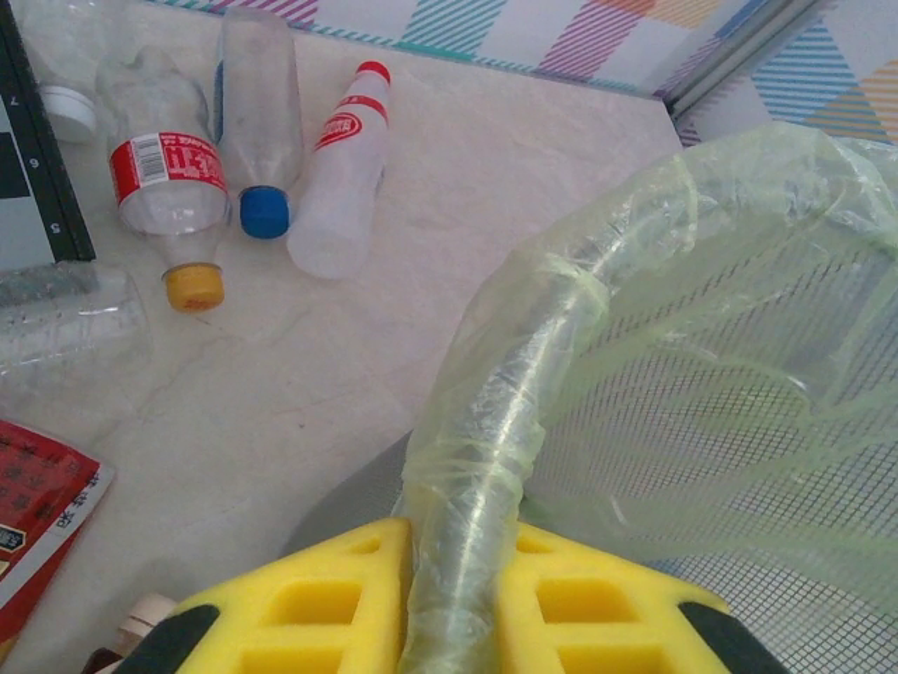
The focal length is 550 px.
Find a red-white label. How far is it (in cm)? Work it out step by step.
Location: (155, 157)
Endpoints: (111, 172), (218, 158)
Span in pixels = √((218 − 111)² + (172 − 158)²) = 108 px
Physical span ≈ 5.9 cm
Depth = focal length × physical span ÷ span in pixels = 550 × 5.9 ÷ 108 = 30.0 cm
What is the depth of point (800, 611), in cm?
23.4
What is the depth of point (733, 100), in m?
0.71
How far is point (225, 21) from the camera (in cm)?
40.2
